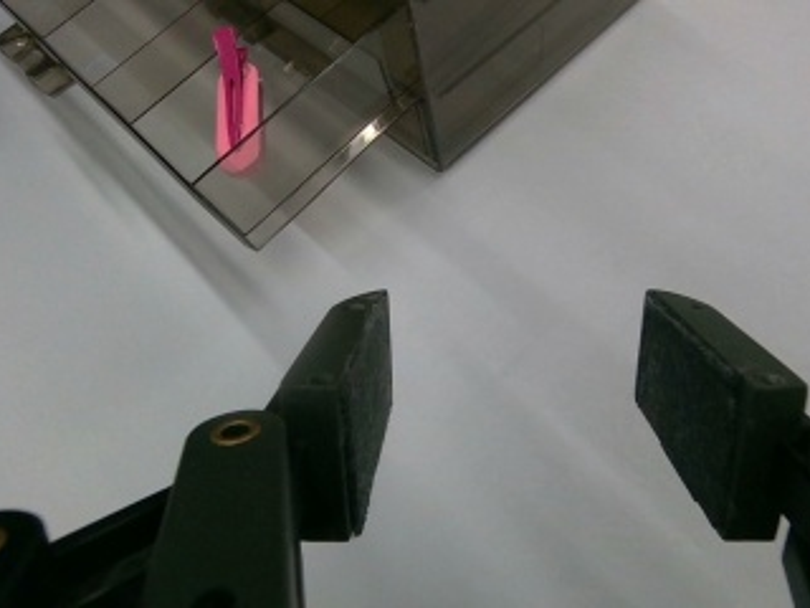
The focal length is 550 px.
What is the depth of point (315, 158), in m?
0.164
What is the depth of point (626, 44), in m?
0.229
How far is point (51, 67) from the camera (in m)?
0.182
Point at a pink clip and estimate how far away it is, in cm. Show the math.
Location: (239, 79)
Edge pixels: (217, 99), (258, 98)
Apparent span = √((258 - 217)² + (99 - 98)²) = 41 px
Actual span ≈ 1.3 cm
Distance from the camera = focal length × actual span / apparent span = 550 × 1.3 / 41 = 17.4 cm
